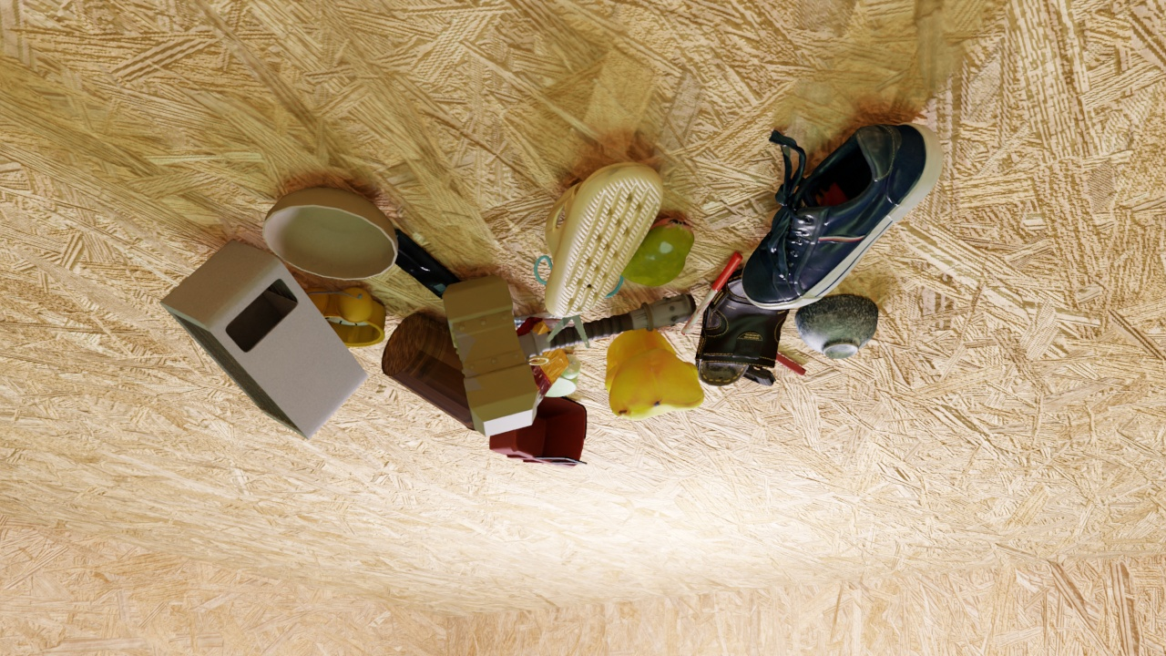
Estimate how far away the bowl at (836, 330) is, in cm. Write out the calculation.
Opposite edges: (794, 320), (878, 320)
Real size across the line of sight ≈ 11.6 cm
Size in pixels = 878 − 794 = 84 px
Focal length ≈ 840 px
Depth = focal length × real size ÷ size in pixels = 840 × 11.6 ÷ 84 = 116.0 cm
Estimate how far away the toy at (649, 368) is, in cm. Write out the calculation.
Opposite edges: (605, 387), (702, 387)
Real size across the line of sight ≈ 13.4 cm
Size in pixels = 702 − 605 = 97 px
Depth = focal length × real size ÷ size in pixels = 840 × 13.4 ÷ 97 = 116.0 cm
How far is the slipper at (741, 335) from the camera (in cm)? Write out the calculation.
Opposite edges: (739, 269), (738, 379)
Real size across the line of sight ≈ 15.0 cm
Size in pixels = √((739 − 738)² + (379 − 269)²) = 110 px
Depth = focal length × real size ÷ size in pixels = 840 × 15.0 ÷ 110 = 114.5 cm
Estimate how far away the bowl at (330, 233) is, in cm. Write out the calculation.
Opposite edges: (263, 223), (397, 245)
Real size across the line of sight ≈ 15.9 cm
Size in pixels = √((397 − 263)² + (245 − 223)²) = 136 px
Depth = focal length × real size ÷ size in pixels = 840 × 15.9 ÷ 136 = 98.2 cm
